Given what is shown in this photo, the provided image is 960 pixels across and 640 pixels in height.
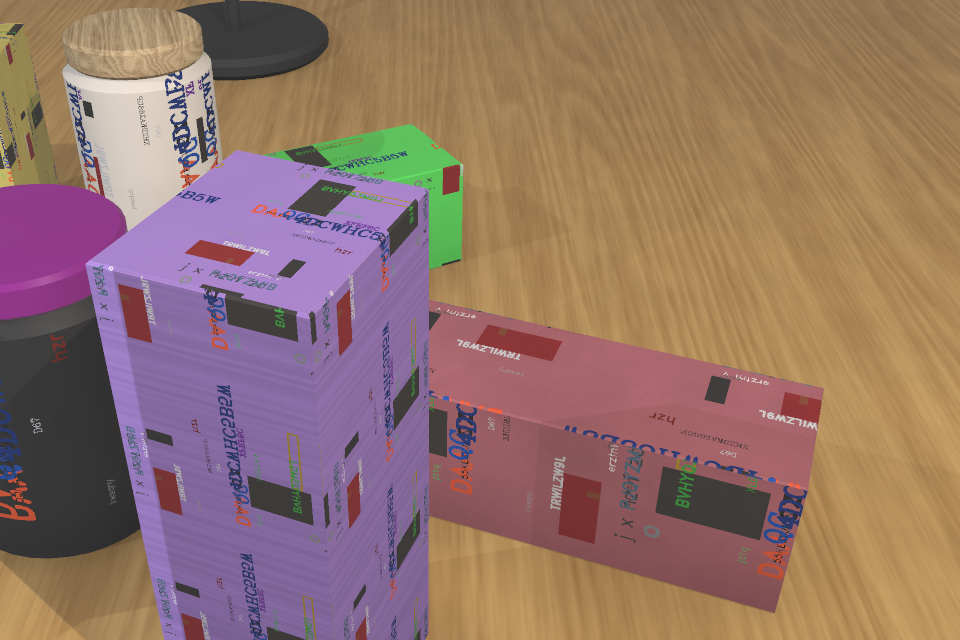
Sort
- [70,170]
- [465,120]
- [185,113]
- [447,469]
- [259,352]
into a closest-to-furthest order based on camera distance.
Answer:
[259,352] < [447,469] < [185,113] < [70,170] < [465,120]

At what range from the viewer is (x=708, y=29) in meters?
1.031

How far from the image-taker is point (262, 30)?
0.943m

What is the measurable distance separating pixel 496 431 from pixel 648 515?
0.070 m

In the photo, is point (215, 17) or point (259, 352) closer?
point (259, 352)

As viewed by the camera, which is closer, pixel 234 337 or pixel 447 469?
pixel 234 337

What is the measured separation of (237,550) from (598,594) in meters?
0.182

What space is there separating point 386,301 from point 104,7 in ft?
2.813

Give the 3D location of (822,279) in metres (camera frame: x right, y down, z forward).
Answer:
(0.210, -0.025, 0.658)

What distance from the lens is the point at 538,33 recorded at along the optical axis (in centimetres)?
100.8

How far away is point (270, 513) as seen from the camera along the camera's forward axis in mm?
304

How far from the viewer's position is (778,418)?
436mm

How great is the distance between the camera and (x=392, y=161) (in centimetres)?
62.6

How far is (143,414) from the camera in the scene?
0.301 m

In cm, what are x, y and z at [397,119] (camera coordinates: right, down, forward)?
(-6.4, -15.6, 83.7)

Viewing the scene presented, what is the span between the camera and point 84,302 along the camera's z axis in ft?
1.309

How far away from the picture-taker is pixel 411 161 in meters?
0.627

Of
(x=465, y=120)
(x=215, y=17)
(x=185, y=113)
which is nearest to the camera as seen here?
(x=185, y=113)

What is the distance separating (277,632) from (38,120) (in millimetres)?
425

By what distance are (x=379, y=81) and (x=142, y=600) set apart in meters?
0.562

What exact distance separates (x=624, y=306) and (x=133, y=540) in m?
0.303

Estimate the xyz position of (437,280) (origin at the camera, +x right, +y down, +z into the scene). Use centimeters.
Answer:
(-2.5, -2.4, 64.5)

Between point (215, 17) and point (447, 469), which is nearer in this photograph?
point (447, 469)
